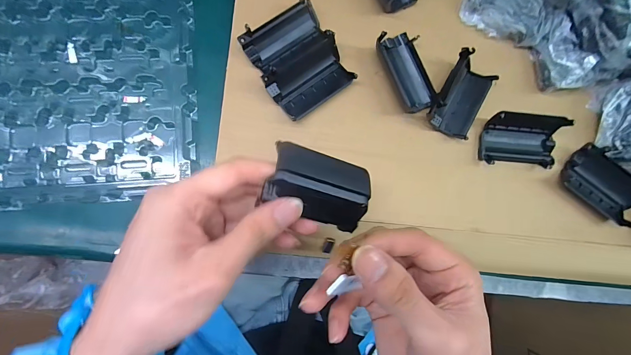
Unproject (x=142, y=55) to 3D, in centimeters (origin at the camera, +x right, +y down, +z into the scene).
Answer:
(-15.6, -11.0, 27.2)

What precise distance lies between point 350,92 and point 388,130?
5.0 cm

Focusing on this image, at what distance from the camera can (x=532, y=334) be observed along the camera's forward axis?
1.263 feet

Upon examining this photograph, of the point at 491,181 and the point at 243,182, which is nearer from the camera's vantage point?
the point at 243,182

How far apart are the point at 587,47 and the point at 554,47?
26 millimetres

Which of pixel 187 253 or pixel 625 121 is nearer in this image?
pixel 187 253

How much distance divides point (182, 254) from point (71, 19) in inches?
10.10

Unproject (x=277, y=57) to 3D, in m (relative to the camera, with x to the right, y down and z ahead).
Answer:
(-0.034, -0.108, 0.273)

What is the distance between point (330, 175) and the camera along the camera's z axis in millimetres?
197

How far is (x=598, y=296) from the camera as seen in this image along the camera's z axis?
287 millimetres

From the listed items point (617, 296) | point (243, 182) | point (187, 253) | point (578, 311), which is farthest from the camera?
point (578, 311)

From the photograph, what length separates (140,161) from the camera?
0.263m

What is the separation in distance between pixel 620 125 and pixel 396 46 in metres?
0.214

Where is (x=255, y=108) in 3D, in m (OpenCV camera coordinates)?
(-0.054, -0.061, 0.269)

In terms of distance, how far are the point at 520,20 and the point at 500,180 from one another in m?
0.150

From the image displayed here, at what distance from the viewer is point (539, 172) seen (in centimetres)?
28.8

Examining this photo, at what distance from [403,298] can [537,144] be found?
23.7cm

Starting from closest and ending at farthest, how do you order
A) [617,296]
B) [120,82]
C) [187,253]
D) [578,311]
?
1. [187,253]
2. [120,82]
3. [617,296]
4. [578,311]

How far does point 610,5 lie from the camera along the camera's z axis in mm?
241

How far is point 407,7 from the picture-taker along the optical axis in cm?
29.0

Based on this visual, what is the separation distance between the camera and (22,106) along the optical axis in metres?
0.257

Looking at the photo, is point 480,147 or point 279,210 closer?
point 279,210

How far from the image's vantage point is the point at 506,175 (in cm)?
29.0
